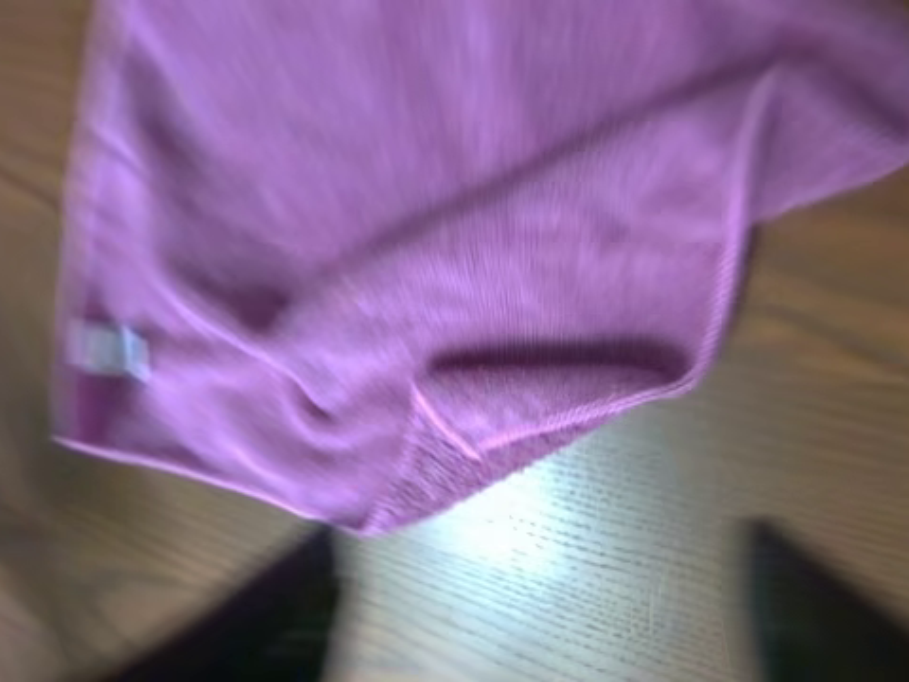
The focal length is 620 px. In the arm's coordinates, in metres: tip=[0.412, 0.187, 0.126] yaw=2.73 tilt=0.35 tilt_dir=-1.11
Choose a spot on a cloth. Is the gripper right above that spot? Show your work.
Cloth: at (419, 197)
Spot straight below the gripper: (635, 367)
Offset right in the image ≈ -0.082 m
Offset up in the image ≈ 0.058 m
Image right, in the arm's axes = (cos(yaw), sin(yaw)) = (cos(2.73), sin(2.73)) = (-0.916, 0.400)
Image up, in the arm's axes = (-sin(yaw), cos(yaw)) = (-0.400, -0.916)
Move = offset right × image right + offset up × image up = -0.082 × (-0.916, 0.400) + 0.058 × (-0.400, -0.916) = (0.052, -0.086) m
Target = tip + move = (0.412, 0.187) + (0.052, -0.086) = (0.464, 0.101) m
Distance to move = √(0.052² + (-0.086)²) = 0.100 m
Lined up (within 0.02 m)? 0.100 ≥ 0.02, so no
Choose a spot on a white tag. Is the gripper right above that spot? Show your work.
White tag: at (108, 349)
Spot straight below the gripper: (635, 367)
Offset right in the image ≈ -0.250 m
Offset up in the image ≈ -0.011 m (as if seen from straight overhead; perspective puts the point's pixel above the landing spot)
Image right, in the arm's axes = (cos(yaw), sin(yaw)) = (cos(2.73), sin(2.73)) = (-0.916, 0.400)
Image up, in the arm's axes = (-sin(yaw), cos(yaw)) = (-0.400, -0.916)
Move = offset right × image right + offset up × image up = -0.250 × (-0.916, 0.400) + (-0.011) × (-0.400, -0.916) = (0.233, -0.090) m
Target = tip + move = (0.412, 0.187) + (0.233, -0.090) = (0.645, 0.097) m
Distance to move = √(0.233² + (-0.090)²) = 0.250 m
Lined up (within 0.02 m)? 0.250 ≥ 0.02, so no
